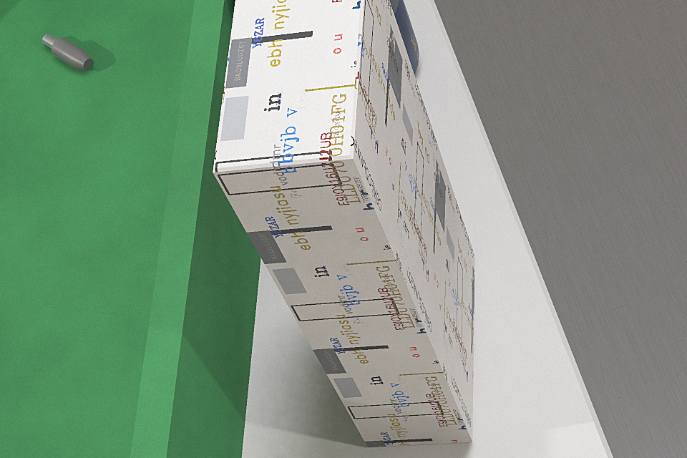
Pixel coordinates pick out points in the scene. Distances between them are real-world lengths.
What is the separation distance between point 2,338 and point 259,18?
0.255 metres

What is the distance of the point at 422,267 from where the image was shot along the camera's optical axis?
0.486 metres

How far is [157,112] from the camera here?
0.681 m

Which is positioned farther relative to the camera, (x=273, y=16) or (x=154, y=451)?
(x=154, y=451)

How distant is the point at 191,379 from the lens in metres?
0.528

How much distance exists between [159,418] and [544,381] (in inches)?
5.95

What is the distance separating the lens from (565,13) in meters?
1.832

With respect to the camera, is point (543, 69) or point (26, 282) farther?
point (543, 69)

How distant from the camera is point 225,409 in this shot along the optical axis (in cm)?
56.1

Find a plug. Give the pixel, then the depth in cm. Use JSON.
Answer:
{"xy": [69, 52], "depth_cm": 70.3}

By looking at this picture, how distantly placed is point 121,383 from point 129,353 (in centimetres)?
1.4

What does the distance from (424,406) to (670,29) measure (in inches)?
52.63

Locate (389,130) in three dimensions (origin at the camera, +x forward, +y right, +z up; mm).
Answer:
(453, 14, 30)

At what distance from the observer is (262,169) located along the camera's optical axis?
1.342 feet

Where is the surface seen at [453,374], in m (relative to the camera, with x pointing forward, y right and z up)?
(0.526, 0.040, -0.052)

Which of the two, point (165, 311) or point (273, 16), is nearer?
point (273, 16)

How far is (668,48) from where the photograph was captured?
5.785 feet

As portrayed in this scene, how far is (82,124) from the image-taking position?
689 mm
